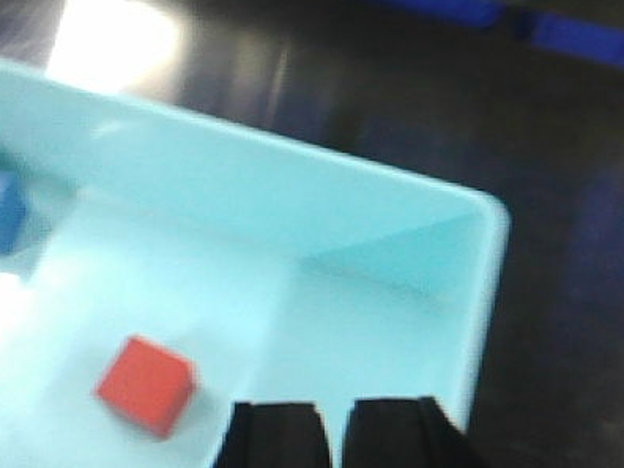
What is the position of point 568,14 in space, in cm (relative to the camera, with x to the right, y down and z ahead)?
(15.7, -13.4, 47.8)

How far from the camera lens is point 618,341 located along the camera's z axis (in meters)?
0.443

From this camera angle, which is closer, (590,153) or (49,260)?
(49,260)

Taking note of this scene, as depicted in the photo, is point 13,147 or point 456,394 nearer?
point 456,394

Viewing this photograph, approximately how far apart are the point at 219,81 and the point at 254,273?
152 mm

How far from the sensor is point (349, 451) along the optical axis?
9.9 cm

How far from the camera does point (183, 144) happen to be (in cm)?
39.0

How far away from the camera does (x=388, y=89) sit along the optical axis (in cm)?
53.3

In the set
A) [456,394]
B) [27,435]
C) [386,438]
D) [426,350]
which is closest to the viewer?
[386,438]

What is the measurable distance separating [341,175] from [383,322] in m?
0.107

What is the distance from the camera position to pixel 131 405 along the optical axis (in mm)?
382

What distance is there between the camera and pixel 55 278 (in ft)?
1.461

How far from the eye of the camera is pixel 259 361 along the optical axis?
0.425 metres

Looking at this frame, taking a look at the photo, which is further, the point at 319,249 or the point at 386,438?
the point at 319,249

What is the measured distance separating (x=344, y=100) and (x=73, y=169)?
0.185 meters

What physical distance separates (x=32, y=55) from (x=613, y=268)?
1.314 feet

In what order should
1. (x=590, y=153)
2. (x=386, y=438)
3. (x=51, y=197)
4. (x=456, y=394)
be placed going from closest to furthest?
(x=386, y=438), (x=456, y=394), (x=51, y=197), (x=590, y=153)

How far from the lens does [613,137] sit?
1.705 feet

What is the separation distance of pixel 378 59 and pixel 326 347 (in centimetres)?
22.3

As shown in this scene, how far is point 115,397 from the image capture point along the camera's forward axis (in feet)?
1.259

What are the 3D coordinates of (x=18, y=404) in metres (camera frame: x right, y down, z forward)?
(-0.152, 0.088, 0.407)

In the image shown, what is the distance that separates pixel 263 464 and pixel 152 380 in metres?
0.303

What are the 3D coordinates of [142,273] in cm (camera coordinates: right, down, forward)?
(-9.7, 2.3, 44.8)
